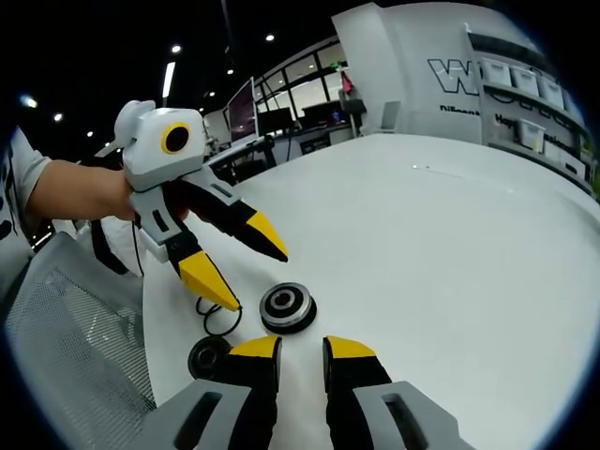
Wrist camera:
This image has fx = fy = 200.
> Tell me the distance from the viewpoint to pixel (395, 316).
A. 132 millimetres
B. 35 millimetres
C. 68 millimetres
A. 132 millimetres
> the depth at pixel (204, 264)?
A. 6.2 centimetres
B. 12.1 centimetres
B. 12.1 centimetres
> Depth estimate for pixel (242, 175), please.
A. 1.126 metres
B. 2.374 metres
B. 2.374 metres
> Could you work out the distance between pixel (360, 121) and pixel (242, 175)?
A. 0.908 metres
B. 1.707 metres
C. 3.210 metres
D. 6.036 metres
B. 1.707 metres
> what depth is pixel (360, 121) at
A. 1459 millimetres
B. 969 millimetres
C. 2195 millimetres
C. 2195 millimetres
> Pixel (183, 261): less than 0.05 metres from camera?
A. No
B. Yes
A. No
